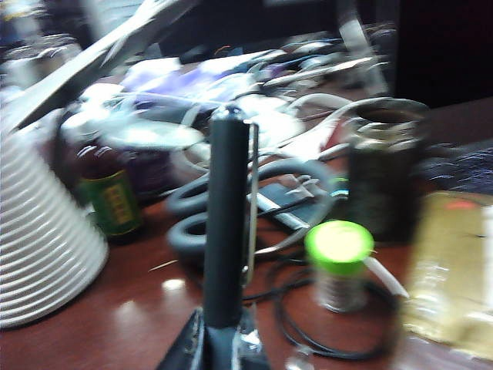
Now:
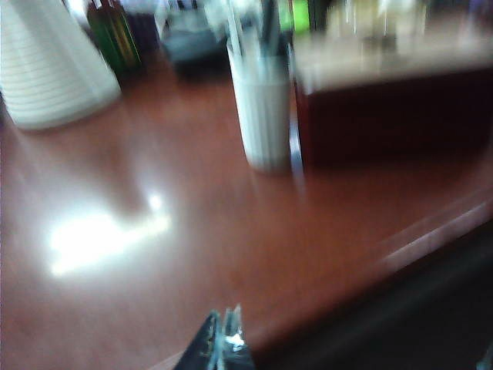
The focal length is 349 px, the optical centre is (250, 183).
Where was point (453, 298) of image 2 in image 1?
out of view
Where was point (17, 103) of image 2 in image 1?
out of view
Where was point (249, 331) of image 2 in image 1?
out of view
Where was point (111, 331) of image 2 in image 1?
out of view
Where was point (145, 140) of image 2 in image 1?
out of view
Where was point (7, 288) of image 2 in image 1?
out of view
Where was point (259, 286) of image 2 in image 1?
out of view
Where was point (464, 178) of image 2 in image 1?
out of view
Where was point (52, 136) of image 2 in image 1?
out of view
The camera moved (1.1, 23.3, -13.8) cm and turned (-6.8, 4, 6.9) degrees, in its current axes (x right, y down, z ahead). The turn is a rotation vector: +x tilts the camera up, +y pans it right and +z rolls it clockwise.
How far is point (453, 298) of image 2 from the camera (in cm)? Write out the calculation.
Match in image 1: out of view, so can't triangulate
Depth by eye ≈ 23.0 cm
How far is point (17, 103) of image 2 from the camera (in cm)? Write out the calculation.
Match in image 1: out of view, so can't triangulate
Depth by eye ≈ 50.6 cm
